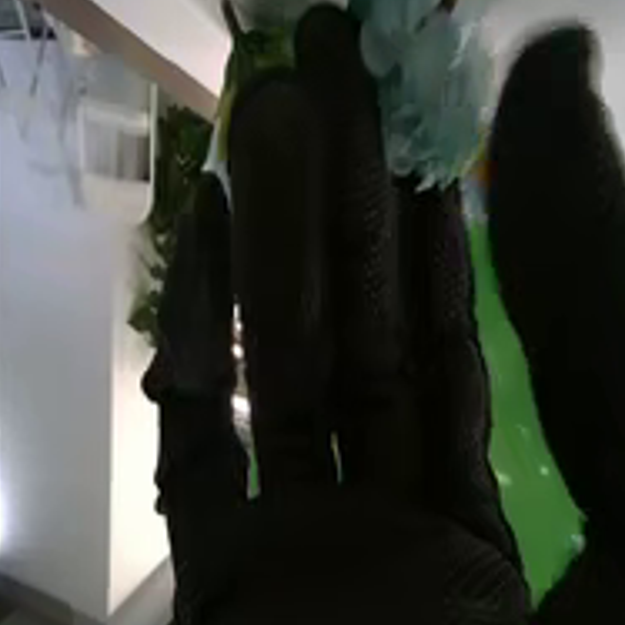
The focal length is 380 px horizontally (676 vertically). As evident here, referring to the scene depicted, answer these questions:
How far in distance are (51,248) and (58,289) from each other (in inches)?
6.56

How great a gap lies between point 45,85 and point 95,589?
2.03m

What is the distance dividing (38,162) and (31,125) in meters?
0.14

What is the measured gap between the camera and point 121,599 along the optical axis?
3.02m

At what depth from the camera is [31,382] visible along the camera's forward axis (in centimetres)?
291.8

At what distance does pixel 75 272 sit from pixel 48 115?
60.6cm

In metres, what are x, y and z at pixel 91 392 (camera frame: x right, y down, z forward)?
(-1.570, 0.323, 2.808)

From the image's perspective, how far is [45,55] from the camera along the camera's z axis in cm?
264.6

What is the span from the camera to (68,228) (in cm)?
278.7

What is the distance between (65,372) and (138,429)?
21.30 inches

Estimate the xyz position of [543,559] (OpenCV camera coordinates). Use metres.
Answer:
(0.695, 0.420, 1.077)

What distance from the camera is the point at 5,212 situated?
2.90m

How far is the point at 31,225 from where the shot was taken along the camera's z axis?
2.85 meters

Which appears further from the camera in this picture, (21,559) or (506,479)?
(21,559)

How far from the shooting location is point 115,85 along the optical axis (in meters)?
2.55

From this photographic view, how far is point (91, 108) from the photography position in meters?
2.49

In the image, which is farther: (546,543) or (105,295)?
(105,295)

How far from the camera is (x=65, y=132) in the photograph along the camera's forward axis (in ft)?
8.60

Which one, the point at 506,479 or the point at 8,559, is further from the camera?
the point at 8,559

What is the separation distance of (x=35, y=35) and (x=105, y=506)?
1876mm

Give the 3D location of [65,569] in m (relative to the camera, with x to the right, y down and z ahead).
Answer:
(-1.837, 1.081, 2.933)
